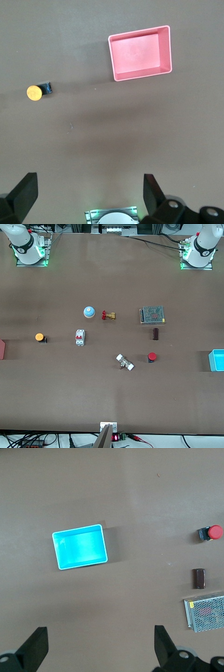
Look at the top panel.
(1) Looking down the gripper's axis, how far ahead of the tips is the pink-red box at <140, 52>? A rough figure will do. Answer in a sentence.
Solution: Moving straight along its axis, the tool tip reaches the level of the pink-red box at <140, 52> after 35cm.
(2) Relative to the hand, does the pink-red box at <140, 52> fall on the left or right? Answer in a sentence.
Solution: The lateral correction needed for the pink-red box at <140, 52> is to the right.
